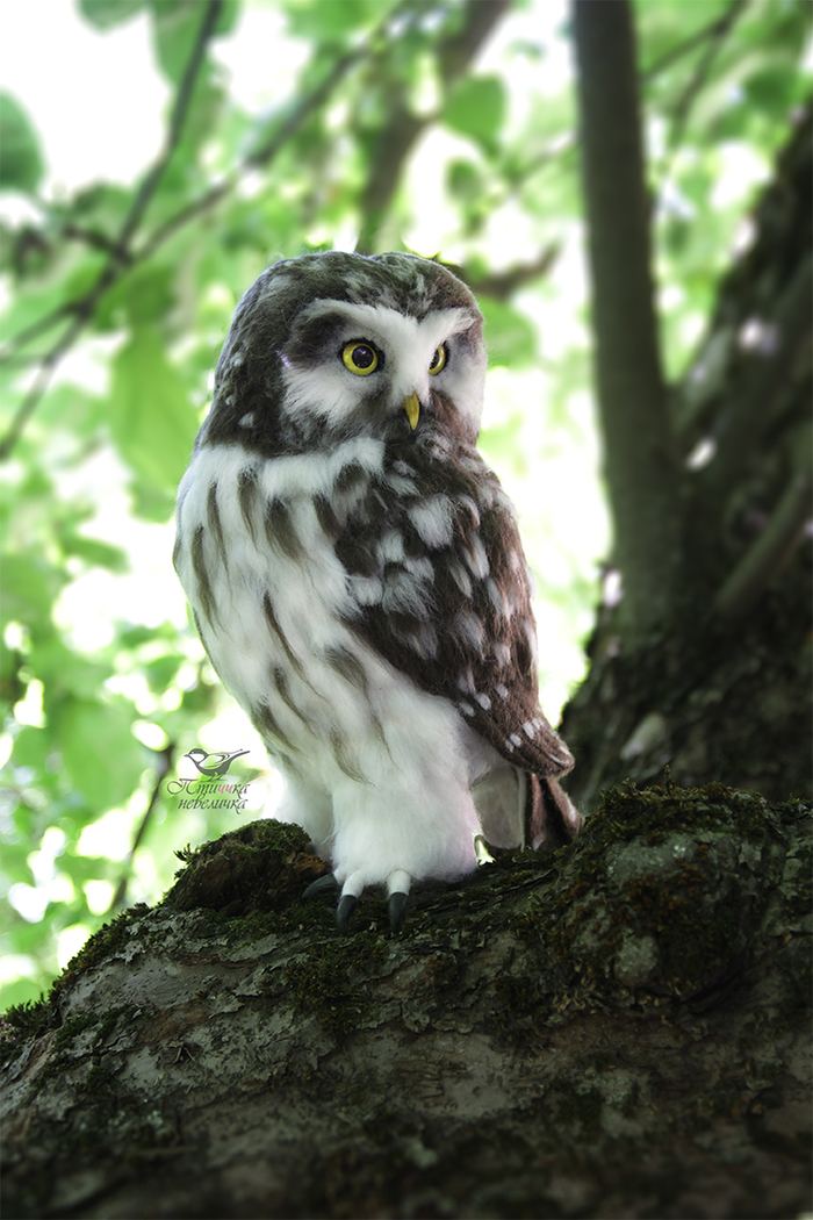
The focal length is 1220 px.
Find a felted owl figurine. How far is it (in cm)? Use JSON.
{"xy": [369, 574], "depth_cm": 40.7}
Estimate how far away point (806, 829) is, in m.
0.338
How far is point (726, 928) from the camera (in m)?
0.315
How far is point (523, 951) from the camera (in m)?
0.339
